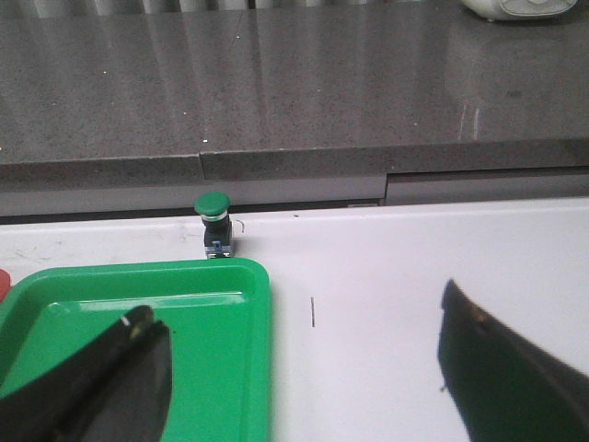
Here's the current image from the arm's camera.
The lateral offset of the green button from the gripper fingertips is 9 cm left.
The horizontal offset in the image from the tool tip to the green tray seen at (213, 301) is 9 cm left.
The estimated depth of the green tray from the camera is 47 cm.
The axial distance from the jaws to the green button is 36 cm.
